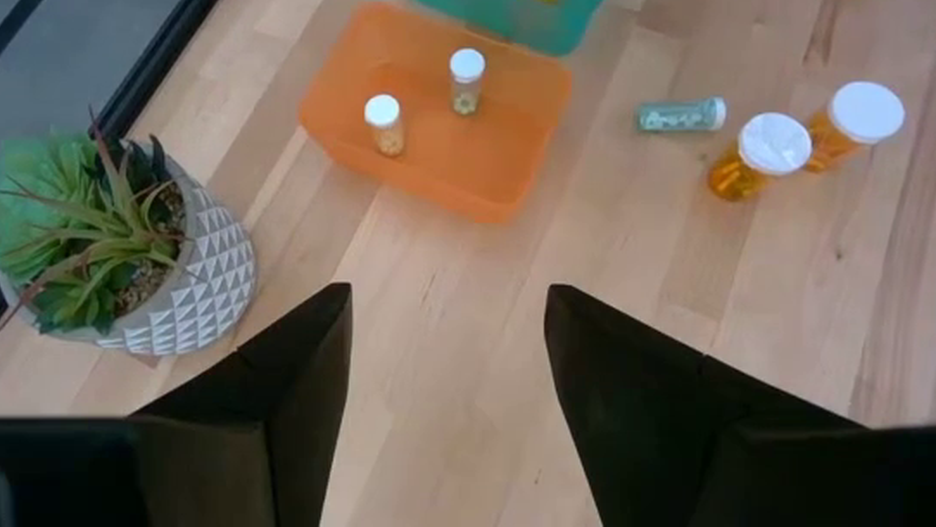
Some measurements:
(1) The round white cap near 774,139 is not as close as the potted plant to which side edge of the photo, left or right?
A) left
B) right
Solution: A) left
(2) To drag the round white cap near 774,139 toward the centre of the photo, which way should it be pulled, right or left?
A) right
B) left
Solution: B) left
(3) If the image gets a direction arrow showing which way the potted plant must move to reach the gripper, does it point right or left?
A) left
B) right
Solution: B) right
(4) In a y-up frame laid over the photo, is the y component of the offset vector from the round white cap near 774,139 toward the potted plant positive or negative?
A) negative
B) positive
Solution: A) negative
